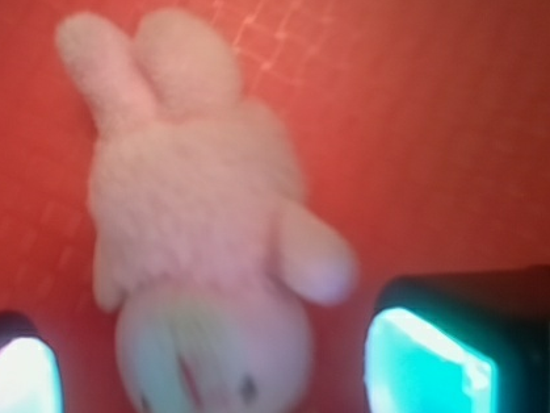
Question: how far is it pixel x=63, y=190 to the bunny at x=198, y=261
Report lengths in meters. Leave out the unit.
Answer: 0.049

Question: Camera distance of pixel x=145, y=200? Report lengths in meters. Leave out the unit.
Answer: 0.070

Question: how far away is pixel x=145, y=200 from pixel x=126, y=112
Report lengths in meters. Leave out the unit.
Answer: 0.015

Question: What's the length of the vector from pixel x=209, y=403 to pixel x=62, y=251? Report lengths in meters. Leave out the unit.
Answer: 0.054

